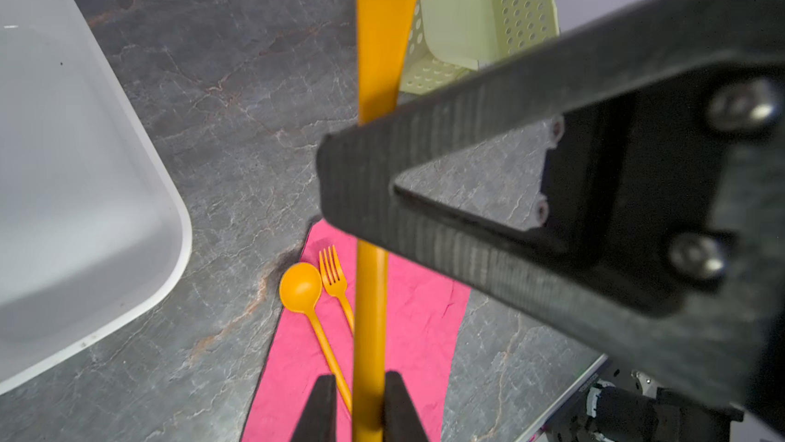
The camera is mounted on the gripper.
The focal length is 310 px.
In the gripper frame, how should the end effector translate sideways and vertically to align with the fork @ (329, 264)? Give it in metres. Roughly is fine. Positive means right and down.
(-0.02, 0.09)
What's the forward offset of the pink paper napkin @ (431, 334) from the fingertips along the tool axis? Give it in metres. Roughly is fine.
0.19
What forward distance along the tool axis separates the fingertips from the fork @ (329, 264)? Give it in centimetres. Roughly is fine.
19
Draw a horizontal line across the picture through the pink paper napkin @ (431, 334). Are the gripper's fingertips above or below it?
below
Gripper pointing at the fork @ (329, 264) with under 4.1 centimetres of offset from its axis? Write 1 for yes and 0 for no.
0
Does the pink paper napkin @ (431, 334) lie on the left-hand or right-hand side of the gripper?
right
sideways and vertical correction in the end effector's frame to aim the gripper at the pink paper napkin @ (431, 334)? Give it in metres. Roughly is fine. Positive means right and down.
(0.09, 0.18)
